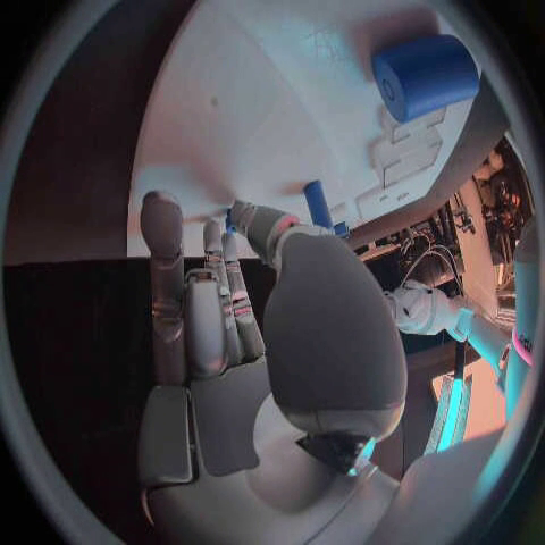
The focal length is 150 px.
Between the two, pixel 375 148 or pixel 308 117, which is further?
pixel 375 148

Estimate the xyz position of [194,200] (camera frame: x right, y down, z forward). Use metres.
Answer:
(-0.062, -0.048, 0.114)

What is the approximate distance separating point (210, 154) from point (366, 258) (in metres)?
1.649

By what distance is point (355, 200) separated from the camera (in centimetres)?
18.7

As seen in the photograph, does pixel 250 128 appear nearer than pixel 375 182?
Yes

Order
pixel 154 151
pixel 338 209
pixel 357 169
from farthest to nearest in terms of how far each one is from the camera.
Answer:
pixel 338 209, pixel 357 169, pixel 154 151

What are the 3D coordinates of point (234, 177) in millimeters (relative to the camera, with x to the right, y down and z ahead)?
(-26, -58, 108)

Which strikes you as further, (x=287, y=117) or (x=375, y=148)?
(x=375, y=148)

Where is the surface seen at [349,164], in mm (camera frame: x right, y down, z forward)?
(76, -82, 121)

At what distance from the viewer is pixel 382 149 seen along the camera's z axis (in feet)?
0.323

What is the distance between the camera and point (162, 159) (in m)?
0.070

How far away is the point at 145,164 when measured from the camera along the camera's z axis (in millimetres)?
66

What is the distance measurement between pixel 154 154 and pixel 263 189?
3.59 inches

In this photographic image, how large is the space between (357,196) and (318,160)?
105mm

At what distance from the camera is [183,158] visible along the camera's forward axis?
0.248 ft

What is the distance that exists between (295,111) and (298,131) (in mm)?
13

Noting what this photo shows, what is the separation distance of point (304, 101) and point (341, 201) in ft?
0.468

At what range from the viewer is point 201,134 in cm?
6.7

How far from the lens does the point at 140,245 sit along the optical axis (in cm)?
13.9

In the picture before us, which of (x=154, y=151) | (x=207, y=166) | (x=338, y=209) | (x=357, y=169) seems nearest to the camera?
(x=154, y=151)

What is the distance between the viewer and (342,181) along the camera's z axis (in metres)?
0.145

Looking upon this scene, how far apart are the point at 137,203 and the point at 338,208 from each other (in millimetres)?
236

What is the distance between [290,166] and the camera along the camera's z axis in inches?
4.47
